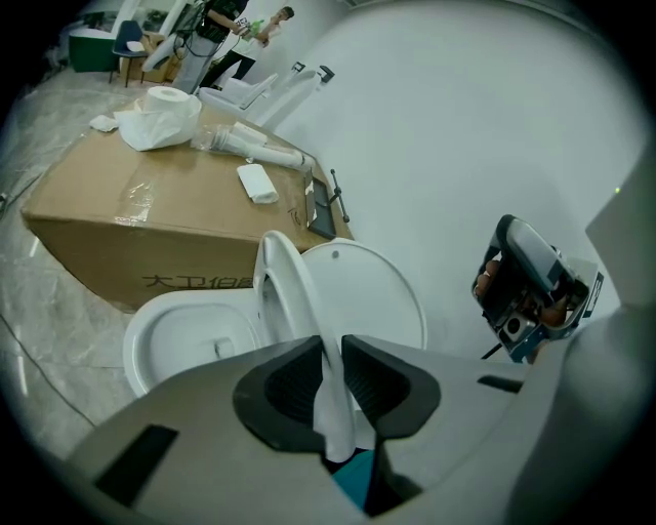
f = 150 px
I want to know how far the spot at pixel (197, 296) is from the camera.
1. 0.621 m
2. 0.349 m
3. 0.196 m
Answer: 2
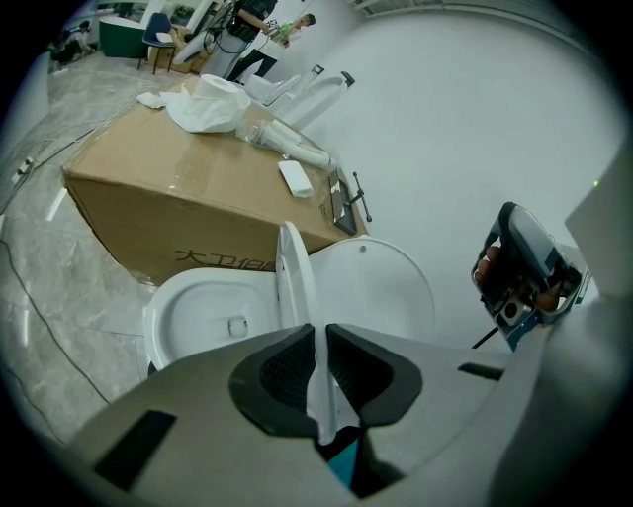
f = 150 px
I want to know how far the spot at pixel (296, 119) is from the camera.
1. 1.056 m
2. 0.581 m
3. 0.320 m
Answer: 2
